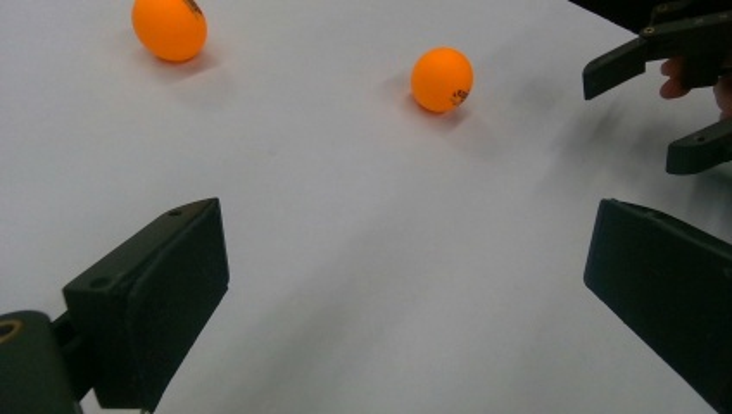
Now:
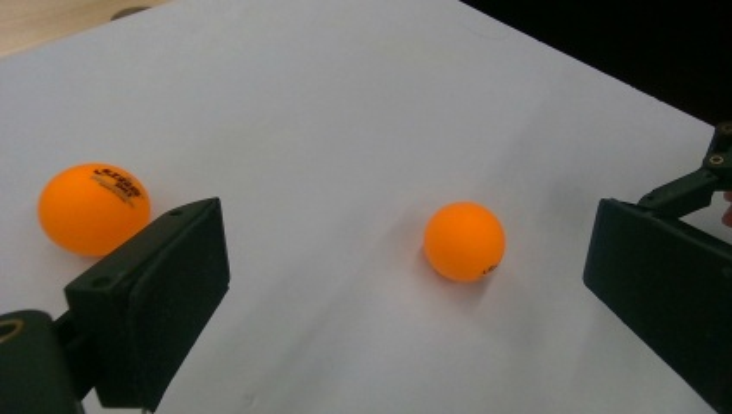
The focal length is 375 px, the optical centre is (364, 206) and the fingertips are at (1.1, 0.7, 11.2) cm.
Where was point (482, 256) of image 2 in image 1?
[455, 85]
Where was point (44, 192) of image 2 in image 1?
[137, 2]
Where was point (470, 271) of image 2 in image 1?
[446, 100]
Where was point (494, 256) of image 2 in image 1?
[465, 84]
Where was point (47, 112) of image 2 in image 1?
out of view
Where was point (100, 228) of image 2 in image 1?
[176, 29]
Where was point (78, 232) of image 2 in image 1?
[160, 29]
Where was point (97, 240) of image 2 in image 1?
[174, 38]
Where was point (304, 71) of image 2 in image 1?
out of view
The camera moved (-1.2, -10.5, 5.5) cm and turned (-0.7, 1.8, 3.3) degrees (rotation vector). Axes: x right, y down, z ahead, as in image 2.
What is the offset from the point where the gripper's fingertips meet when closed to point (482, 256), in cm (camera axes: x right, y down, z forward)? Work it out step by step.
Match in image 1: (455, 85)
Lens distortion: small
Without the rotation = (455, 85) rotated by (0.7, -1.8, -3.3) degrees = (436, 76)
Parallax in y = 76 - 256 = -180 px
Pixels from centre = 76 - 206 = -130 px
Depth = (focal length · move down - pixels from centre · move ahead) / parallax = (375 · (-10.5) - (-130) · 5.5) / (-180) = (-3937.5 - (-715)) / (-180) = -3222.5 / (-180) = 17.9 cm
Right of the camera = (x - centre x) · depth / focal length = (482 - 364) · 17.9 / 375 = 5.6 cm
Down from the camera = (y - centre y) · depth / focal length = (256 - 206) · 17.9 / 375 = 2.4 cm
From the fingertips = (right, down, depth) - fingertips = (5.6, 2.4, 17.9) - (1.1, 0.7, 11.2) = (4.5, 1.7, 6.7) cm
If I closed now, would that point be between the fingertips? no
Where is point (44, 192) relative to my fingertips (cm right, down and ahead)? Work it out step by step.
Match in image 1: (137, 2)
Lens distortion: small
Without the rotation = (137, 2) rotated by (0.7, -1.8, -3.3) degrees = (107, 6)
Parallax in y = 6 - 192 = -186 px
Pixels from centre = 6 - 206 = -200 px
Depth = (focal length · move down - pixels from centre · move ahead) / parallax = (375 · (-10.5) - (-200) · 5.5) / (-186) = (-3937.5 - (-1100)) / (-186) = -2837.5 / (-186) = 15.3 cm
Right of the camera = (x - centre x) · depth / focal length = (44 - 364) · 15.3 / 375 = -13.1 cm
Down from the camera = (y - centre y) · depth / focal length = (192 - 206) · 15.3 / 375 = -0.6 cm
From the fingertips = (right, down, depth) - fingertips = (-13.1, -0.6, 15.3) - (1.1, 0.7, 11.2) = (-14.2, -1.3, 4.1) cm
If I closed now, would that point be between the fingertips? no
